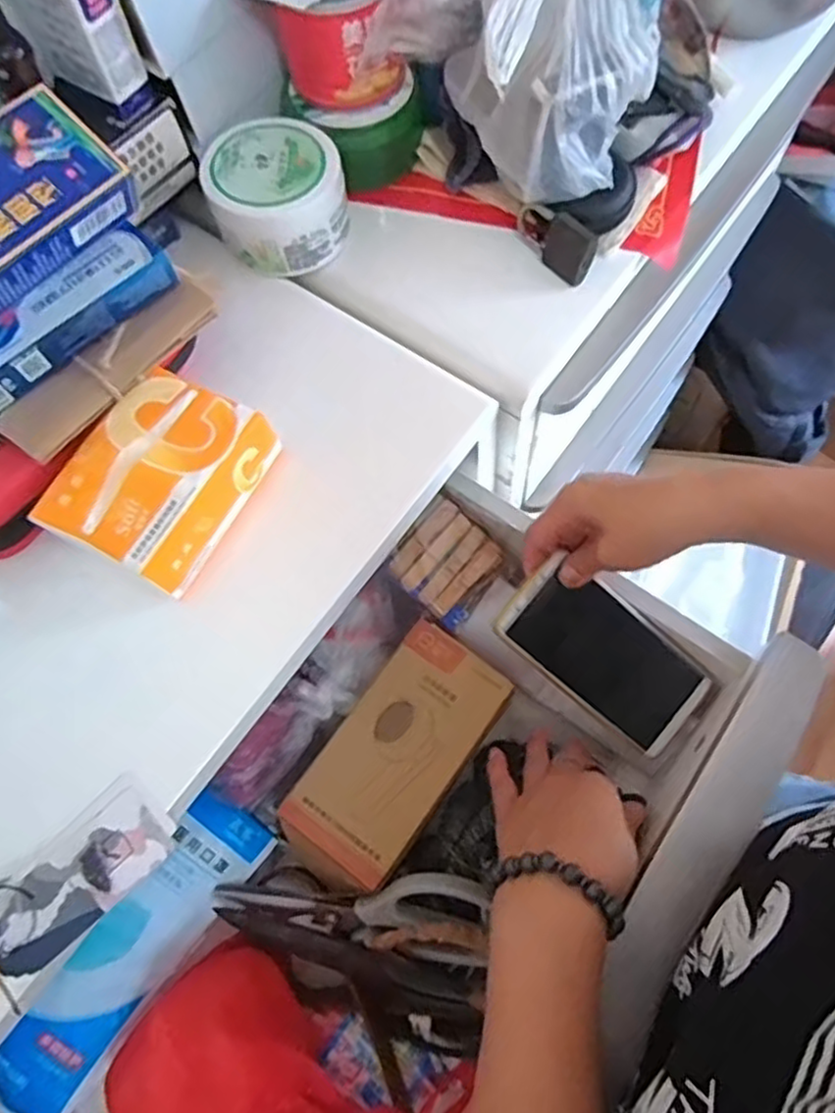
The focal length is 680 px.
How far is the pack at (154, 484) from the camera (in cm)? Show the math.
Endpoints: (216, 393), (106, 555)
Real size ≈ 11.7 cm
Apparent size = √((216 - 106)² + (555 - 393)²) = 196 px
Distance from the camera = focal length · real size / apparent size = 680 · 11.7 / 196 = 40.6 cm
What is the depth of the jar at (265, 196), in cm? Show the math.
Endpoints: (280, 116), (279, 278)
Real size ≈ 11.6 cm
Apparent size = √((280 - 279)² + (278 - 116)²) = 162 px
Distance from the camera = focal length · real size / apparent size = 680 · 11.6 / 162 = 48.7 cm
